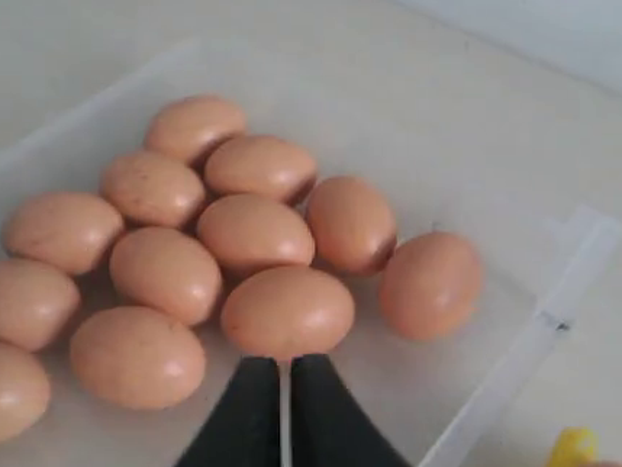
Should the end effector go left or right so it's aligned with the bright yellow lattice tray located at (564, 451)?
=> right
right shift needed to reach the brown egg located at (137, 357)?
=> no
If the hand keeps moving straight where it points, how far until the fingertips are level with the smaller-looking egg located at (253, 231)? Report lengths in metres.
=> approx. 0.205 metres
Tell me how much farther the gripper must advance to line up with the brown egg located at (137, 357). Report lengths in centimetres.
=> approx. 14.5 centimetres
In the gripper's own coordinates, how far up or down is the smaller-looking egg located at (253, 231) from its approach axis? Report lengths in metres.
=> 0.051 metres down
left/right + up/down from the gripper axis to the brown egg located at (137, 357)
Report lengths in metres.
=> 0.055 metres left, 0.080 metres down
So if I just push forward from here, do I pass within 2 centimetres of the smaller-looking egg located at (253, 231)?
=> no
